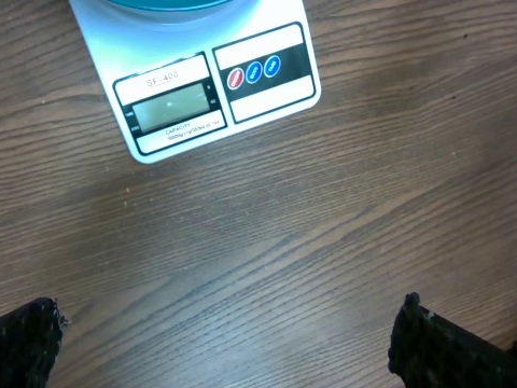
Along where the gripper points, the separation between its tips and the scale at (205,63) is 7.5 in.
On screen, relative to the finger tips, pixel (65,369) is lower.
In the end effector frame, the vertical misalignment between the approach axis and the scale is 1.9 in up.
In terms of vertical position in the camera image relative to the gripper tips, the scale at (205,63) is further up.
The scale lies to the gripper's left.
